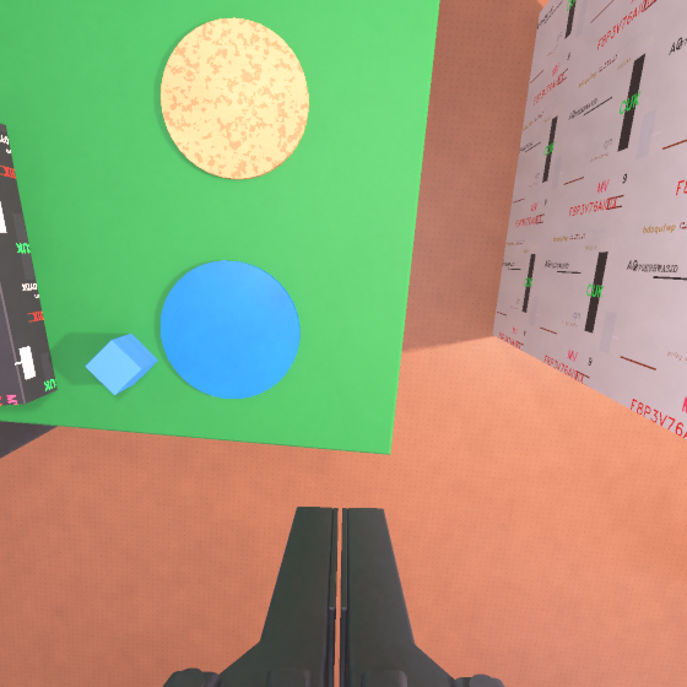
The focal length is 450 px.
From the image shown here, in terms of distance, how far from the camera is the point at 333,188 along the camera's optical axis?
31.0cm

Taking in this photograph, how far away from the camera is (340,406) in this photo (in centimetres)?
33.9

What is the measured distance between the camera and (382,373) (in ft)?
1.09

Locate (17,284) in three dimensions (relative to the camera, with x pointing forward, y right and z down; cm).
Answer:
(30.8, -22.5, -4.1)

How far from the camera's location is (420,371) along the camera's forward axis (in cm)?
115.1

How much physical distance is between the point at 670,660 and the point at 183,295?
1.73 m

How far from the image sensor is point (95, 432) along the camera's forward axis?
1.20 meters

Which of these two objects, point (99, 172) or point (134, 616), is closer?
point (99, 172)

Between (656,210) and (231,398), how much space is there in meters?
0.55

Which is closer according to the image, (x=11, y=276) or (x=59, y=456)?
(x=11, y=276)

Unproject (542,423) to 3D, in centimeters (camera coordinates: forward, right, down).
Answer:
(116.9, 52.2, 21.1)

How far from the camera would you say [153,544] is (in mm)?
1261

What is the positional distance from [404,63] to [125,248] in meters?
0.23

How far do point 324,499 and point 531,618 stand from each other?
0.69 meters

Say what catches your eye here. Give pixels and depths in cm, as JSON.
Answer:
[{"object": "block", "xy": [122, 363], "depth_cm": 30.8}, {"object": "coaster", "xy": [230, 329], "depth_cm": 32.6}]

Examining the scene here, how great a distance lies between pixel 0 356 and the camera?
0.990ft

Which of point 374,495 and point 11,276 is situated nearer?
point 11,276

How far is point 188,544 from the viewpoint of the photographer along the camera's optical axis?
1.26 m
